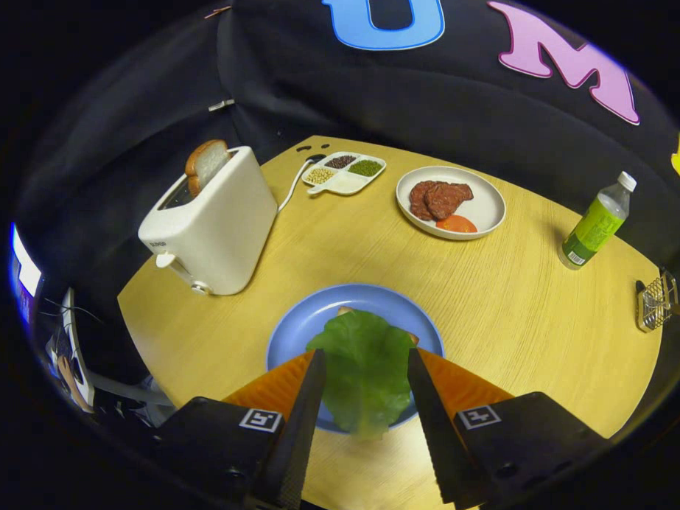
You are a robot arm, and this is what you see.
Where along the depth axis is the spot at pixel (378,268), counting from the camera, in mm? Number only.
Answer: 351
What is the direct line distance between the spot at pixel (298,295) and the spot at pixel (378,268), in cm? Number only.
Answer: 12.5
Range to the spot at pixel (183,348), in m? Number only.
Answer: 0.308
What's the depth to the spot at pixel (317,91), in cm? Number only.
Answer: 59.6
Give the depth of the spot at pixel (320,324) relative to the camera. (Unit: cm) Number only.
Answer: 29.2
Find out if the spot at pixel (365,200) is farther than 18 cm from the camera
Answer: yes
